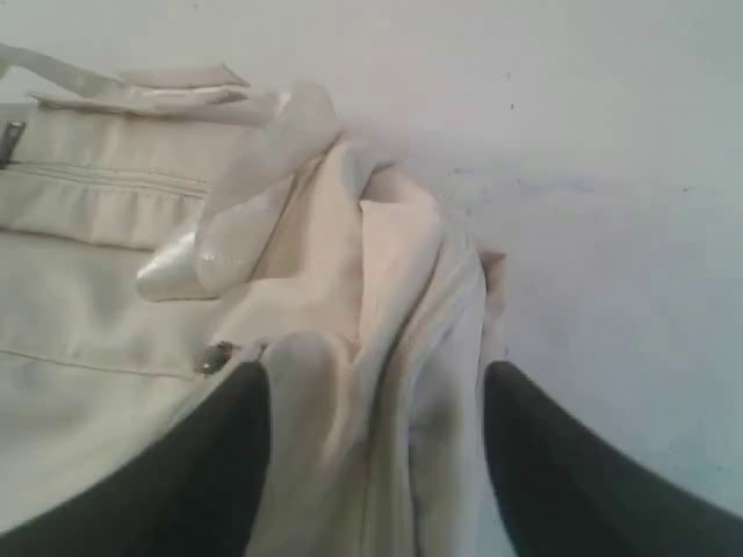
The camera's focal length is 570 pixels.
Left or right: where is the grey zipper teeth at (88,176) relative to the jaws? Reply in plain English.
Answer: To reach the grey zipper teeth at (88,176), the hand has to go left.
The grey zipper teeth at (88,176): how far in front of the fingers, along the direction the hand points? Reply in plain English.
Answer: Along the gripper's pointing direction, the grey zipper teeth at (88,176) lies ahead of the fingertips by 201 mm.
